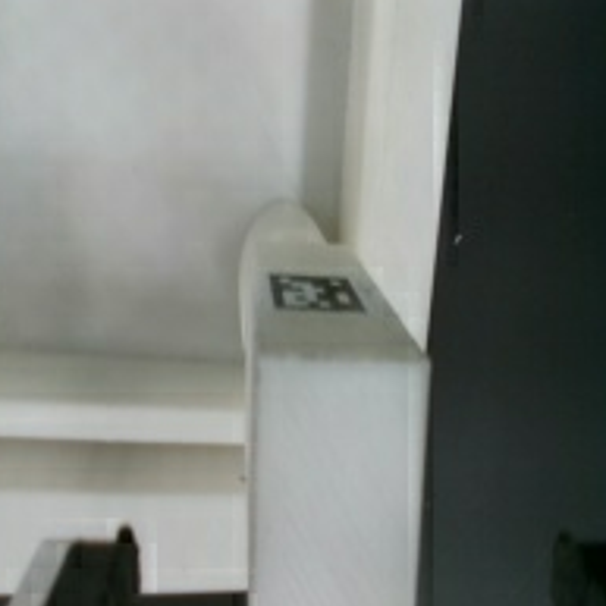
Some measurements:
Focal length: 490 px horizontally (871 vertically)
### is the camera less than 6 inches away from point (x=328, y=488)
Yes

### What's nearer the camera in this picture, point (x=23, y=58) or point (x=362, y=554)?
Point (x=362, y=554)

### Order point (x=346, y=497) and point (x=422, y=240) by distance to the camera: which is closest?
Point (x=346, y=497)

### Measure the straight-line distance from point (x=328, y=488) to point (x=362, y=554). I need it in inches.
0.4 inches

### I need the actual distance from point (x=346, y=497) to point (x=23, y=58), not the on-screen one. I need it in inches.
5.3 inches

### i need the depth for point (x=255, y=89)
I need it in inches.
6.8 inches

### Camera distance of point (x=230, y=255)? I need it in inches.
7.1 inches

